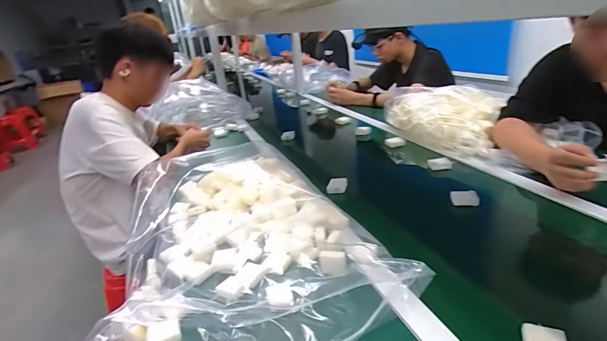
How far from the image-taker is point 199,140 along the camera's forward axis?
136.7 cm

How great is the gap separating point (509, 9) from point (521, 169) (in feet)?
5.155

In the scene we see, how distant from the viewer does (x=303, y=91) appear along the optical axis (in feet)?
7.974

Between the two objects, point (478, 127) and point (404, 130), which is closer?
point (478, 127)

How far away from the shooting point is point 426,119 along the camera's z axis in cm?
107.0

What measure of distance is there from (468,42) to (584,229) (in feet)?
5.870

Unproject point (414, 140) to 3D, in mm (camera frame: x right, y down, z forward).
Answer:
(380, -104, 1181)

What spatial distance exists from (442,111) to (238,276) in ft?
2.784

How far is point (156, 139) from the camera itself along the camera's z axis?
185.2 cm

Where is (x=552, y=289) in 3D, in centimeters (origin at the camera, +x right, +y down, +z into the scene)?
(75.3, 35.9, 104.5)

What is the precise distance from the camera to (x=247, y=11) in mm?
1045

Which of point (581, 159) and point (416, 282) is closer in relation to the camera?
point (416, 282)

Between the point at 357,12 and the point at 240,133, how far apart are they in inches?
38.23

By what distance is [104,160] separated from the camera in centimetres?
120.4

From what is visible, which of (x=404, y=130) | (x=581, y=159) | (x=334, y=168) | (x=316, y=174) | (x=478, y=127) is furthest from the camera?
(x=334, y=168)

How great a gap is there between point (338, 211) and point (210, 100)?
71.52 inches

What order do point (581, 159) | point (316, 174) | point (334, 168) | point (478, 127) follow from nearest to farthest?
1. point (581, 159)
2. point (478, 127)
3. point (316, 174)
4. point (334, 168)

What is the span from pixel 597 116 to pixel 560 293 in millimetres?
523

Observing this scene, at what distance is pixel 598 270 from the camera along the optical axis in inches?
38.51

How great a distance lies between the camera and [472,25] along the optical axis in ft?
6.728

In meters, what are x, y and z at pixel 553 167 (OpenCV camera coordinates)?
(0.516, -0.006, 0.711)

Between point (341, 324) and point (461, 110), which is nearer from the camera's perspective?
point (341, 324)

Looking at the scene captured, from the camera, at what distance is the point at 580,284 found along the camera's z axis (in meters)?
1.002
